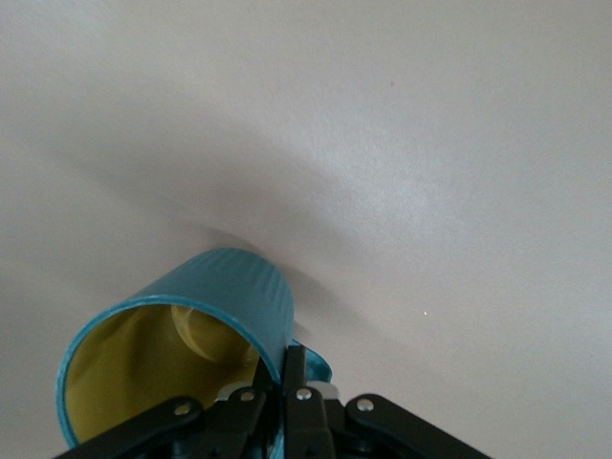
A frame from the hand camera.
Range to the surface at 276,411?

~13.2 centimeters

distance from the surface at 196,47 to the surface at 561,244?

~26.0 centimeters

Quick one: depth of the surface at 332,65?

~21.8 centimeters

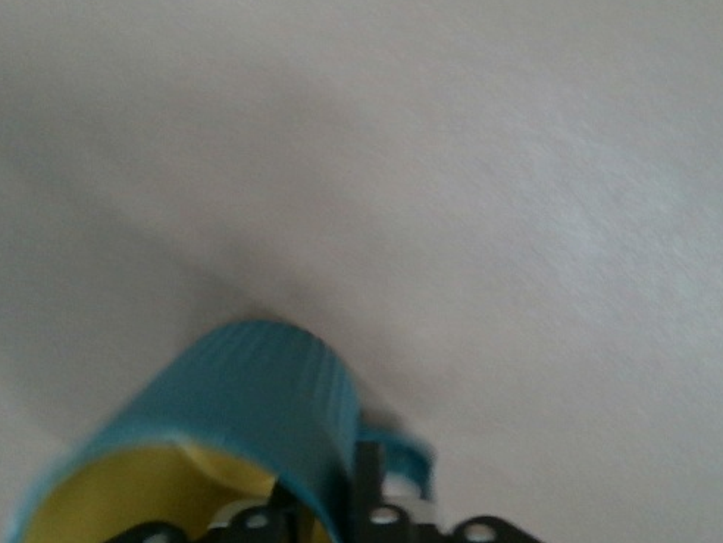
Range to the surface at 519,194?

~19.7 centimeters

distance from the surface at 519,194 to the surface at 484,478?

~11.0 centimeters

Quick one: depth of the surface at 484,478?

~22.0 centimeters

